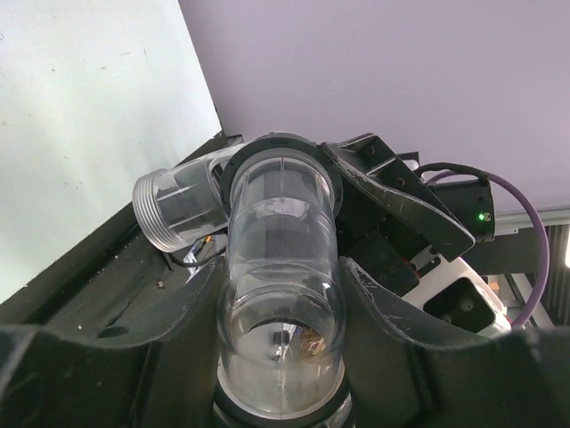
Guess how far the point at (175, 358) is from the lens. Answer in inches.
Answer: 2.8 in
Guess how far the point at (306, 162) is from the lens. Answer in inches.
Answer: 7.0 in
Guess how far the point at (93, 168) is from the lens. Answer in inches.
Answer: 16.1 in
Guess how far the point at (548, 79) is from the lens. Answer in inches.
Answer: 25.2 in
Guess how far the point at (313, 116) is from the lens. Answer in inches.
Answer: 29.7 in
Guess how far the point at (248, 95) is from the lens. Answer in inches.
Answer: 29.7 in
